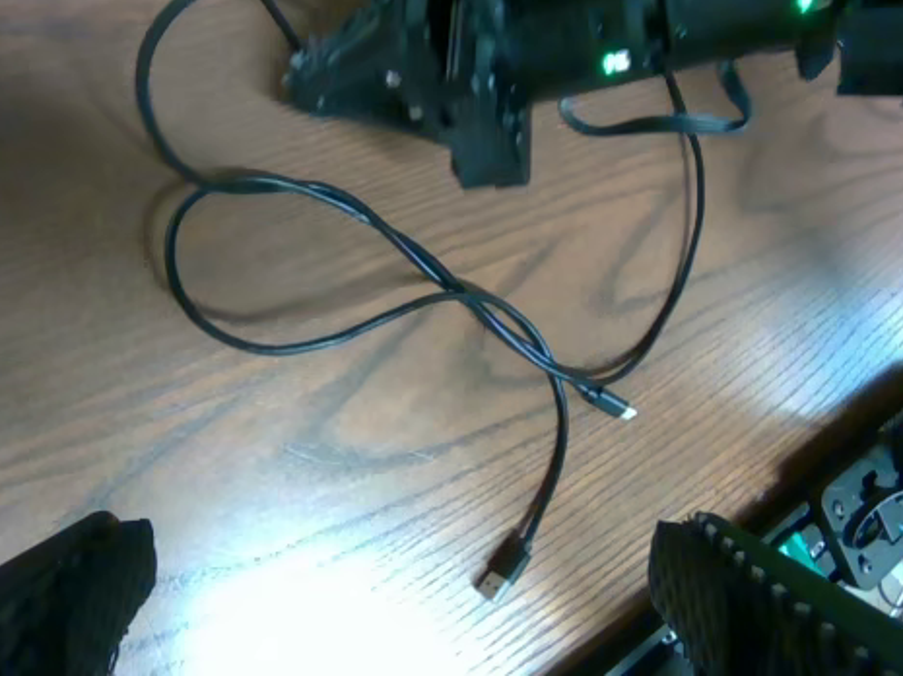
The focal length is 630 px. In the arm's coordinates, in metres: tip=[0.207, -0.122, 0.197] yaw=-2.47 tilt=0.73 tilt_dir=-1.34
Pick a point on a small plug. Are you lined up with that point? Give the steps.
Small plug: pixel (507, 562)
Going straight down, the gripper lands at: (240, 479)
Offset right in the image ≈ 0.136 m
Offset up in the image ≈ -0.043 m
Image right, in the arm's axes = (cos(yaw), sin(yaw)) = (cos(-2.47), sin(-2.47)) = (-0.783, -0.622)
Image up, in the arm's axes = (-sin(yaw), cos(yaw)) = (0.622, -0.783)
Move = offset right * image right + offset up * image up = 0.136 * (-0.783, -0.622) + (-0.043) * (0.622, -0.783) = (-0.133, -0.051) m
New position = tip + move = (0.207, -0.122) + (-0.133, -0.051) = (0.074, -0.173) m
Length of the move = sqrt((-0.133)^2 + (-0.051)^2) = 0.142 m
Lined up (within 0.02 m)? 0.142 >= 0.02, so no
